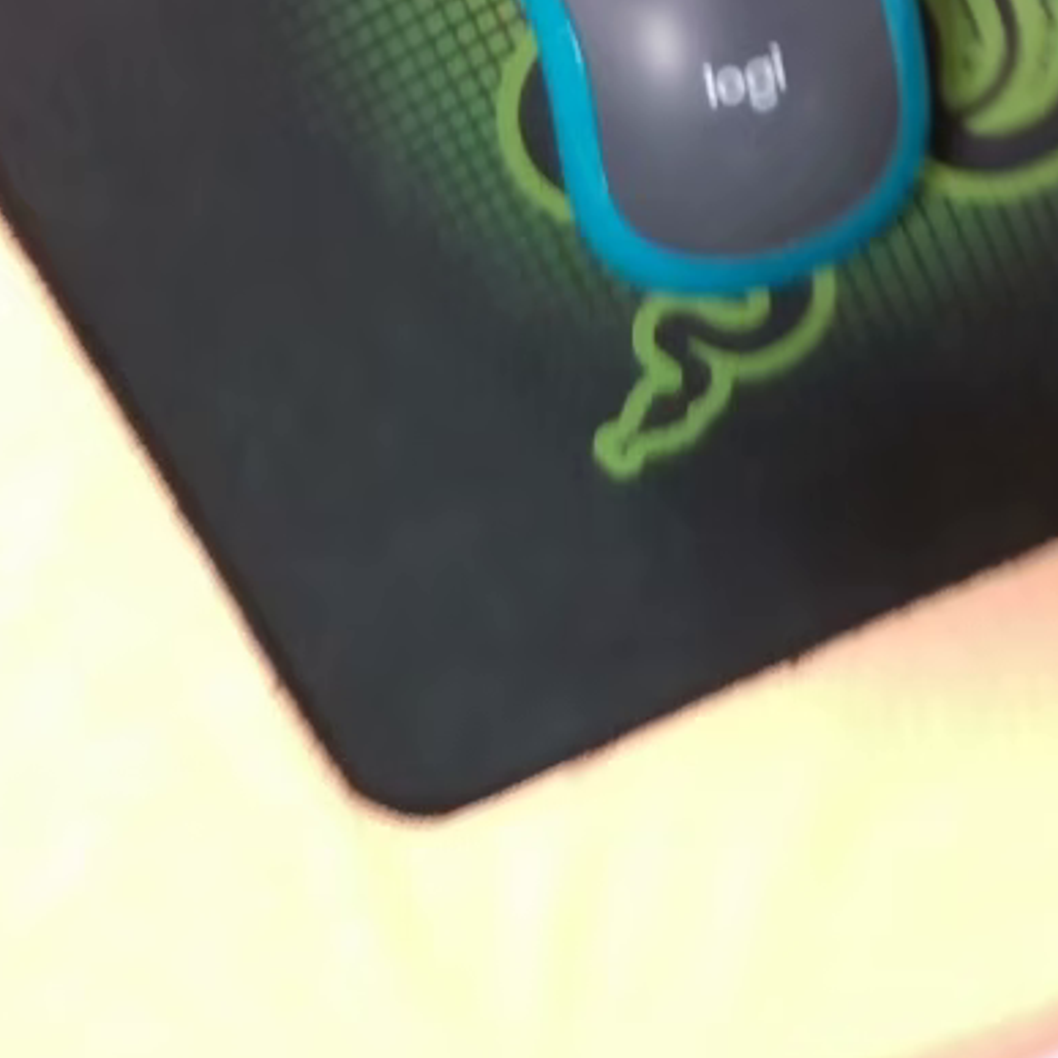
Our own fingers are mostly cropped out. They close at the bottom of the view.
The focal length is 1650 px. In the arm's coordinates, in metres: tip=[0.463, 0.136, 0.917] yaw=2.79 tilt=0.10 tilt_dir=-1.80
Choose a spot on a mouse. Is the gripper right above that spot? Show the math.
Mouse: at (740, 113)
Where the gripper would land: (475, 511)
Offset right in the picture ≈ 0.036 m
Offset up in the picture ≈ 0.067 m
Picture right, in the arm's axes = (cos(yaw), sin(yaw)) = (cos(2.79), sin(2.79)) = (-0.939, 0.344)
Picture up, in the arm's axes = (-sin(yaw), cos(yaw)) = (-0.344, -0.939)
Move = offset right × picture right + offset up × picture up = 0.036 × (-0.939, 0.344) + 0.067 × (-0.344, -0.939) = (-0.057, -0.051) m
Goal = tip + move = (0.463, 0.136) + (-0.057, -0.051) = (0.406, 0.085) m
Distance to move = √((-0.057)² + (-0.051)²) = 0.076 m
Lined up (within 0.02 m)? 0.076 ≥ 0.02, so no
